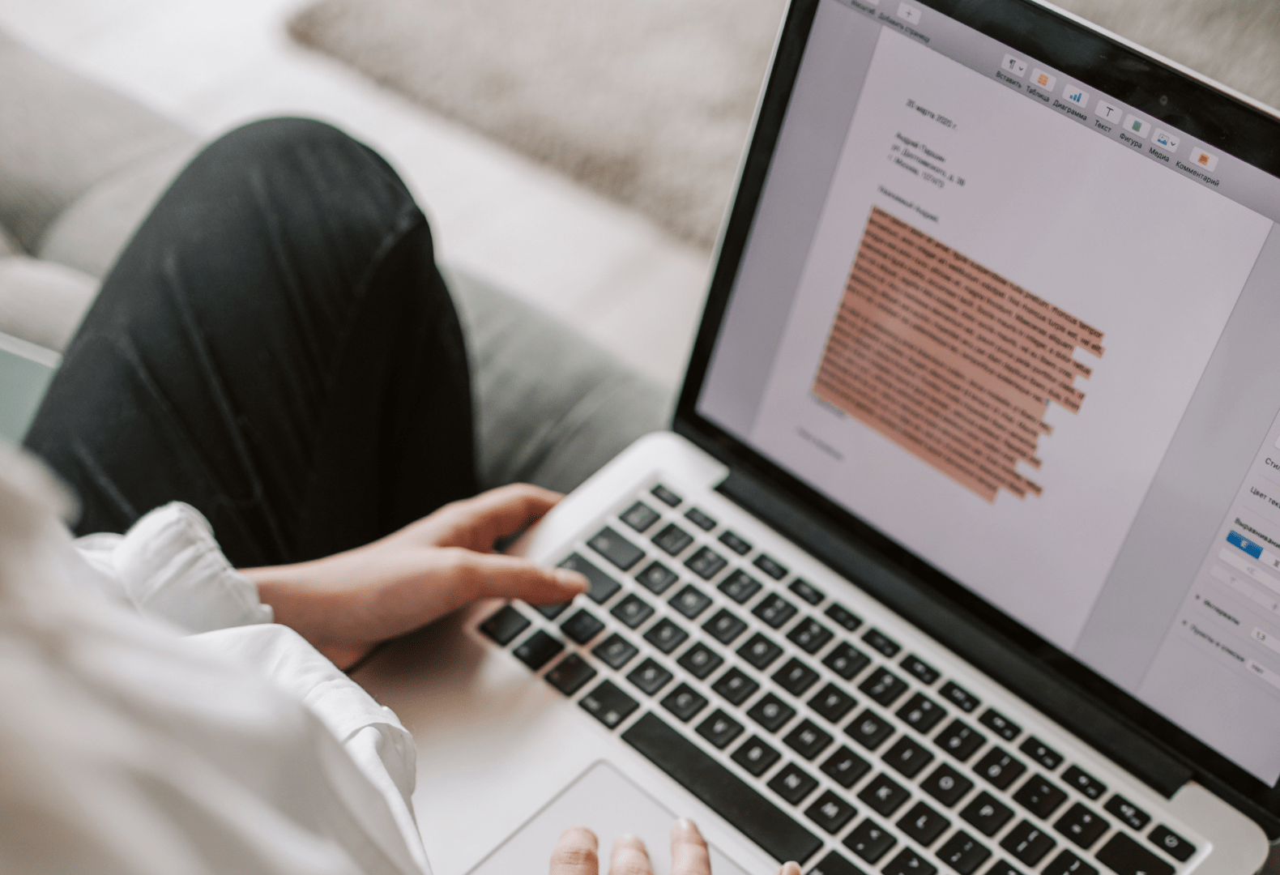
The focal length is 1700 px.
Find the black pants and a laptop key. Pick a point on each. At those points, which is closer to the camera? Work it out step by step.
Black pants: at (268, 357), depth: about 78.4 cm
Laptop key: at (722, 789), depth: about 66.1 cm
Depths: 66.1 < 78.4
Answer: laptop key
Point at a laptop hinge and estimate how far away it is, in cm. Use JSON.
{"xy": [962, 636], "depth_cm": 70.9}
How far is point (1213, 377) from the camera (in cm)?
60.4
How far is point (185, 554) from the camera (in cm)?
64.5
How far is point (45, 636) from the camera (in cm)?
41.1
